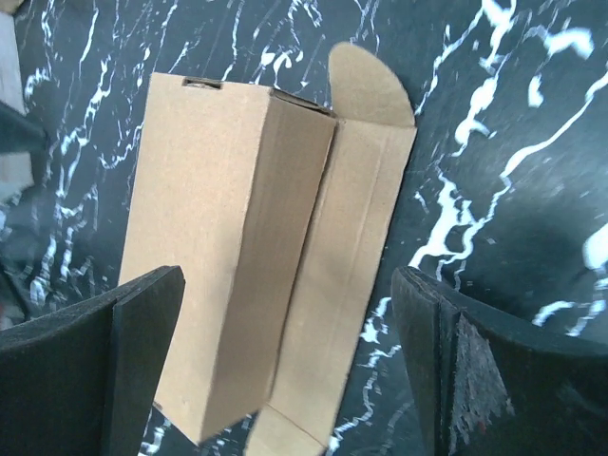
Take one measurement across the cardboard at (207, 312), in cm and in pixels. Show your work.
Actual size ~ 17.7 cm
Edges: (187, 436), (246, 84)
Size in pixels = sqrt((246 - 187)**2 + (436 - 84)**2) = 357 px
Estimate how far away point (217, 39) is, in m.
0.249
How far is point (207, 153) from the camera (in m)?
0.177
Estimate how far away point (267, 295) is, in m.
0.197
